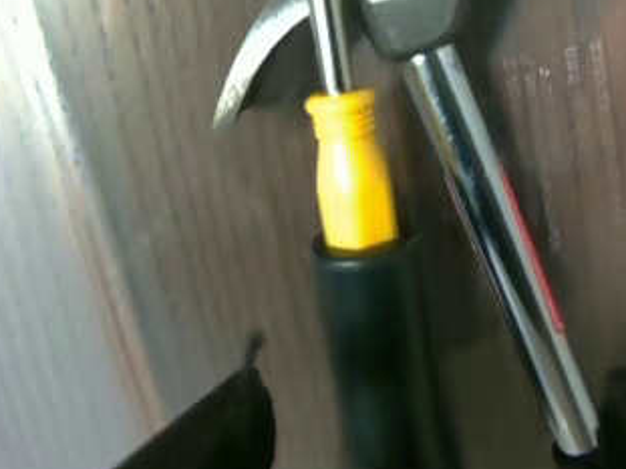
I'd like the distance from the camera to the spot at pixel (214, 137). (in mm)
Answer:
123
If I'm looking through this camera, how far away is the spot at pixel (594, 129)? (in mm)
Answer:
114
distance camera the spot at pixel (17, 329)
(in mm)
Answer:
140
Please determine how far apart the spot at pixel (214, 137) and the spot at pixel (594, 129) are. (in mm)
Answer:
70
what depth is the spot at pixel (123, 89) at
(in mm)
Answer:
123
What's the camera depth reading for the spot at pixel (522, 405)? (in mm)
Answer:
132
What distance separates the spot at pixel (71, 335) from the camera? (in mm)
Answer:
139
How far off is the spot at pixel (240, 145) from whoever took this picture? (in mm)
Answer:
123
